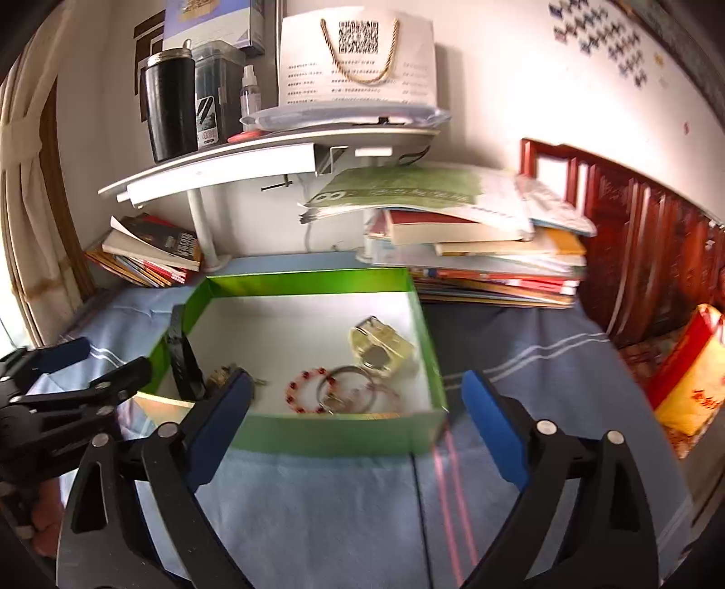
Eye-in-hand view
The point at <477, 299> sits 366 mm from the camera.
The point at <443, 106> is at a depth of 427 mm.
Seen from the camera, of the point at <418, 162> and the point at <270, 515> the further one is the point at <418, 162>.
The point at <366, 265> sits 512 mm from the camera.
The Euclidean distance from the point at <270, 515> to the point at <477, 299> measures 356 mm.
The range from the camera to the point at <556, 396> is 235 mm.
